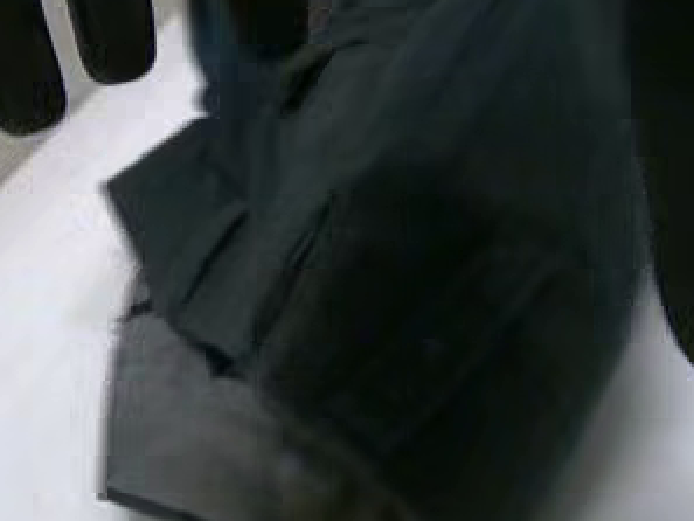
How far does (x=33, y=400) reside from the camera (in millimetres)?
398

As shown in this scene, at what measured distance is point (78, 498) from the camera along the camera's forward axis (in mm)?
322

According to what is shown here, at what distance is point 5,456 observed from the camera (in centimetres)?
37.2

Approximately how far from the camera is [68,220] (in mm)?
575

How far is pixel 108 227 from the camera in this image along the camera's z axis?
518 mm

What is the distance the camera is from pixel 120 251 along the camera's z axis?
0.482m

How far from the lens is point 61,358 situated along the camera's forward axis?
1.368ft
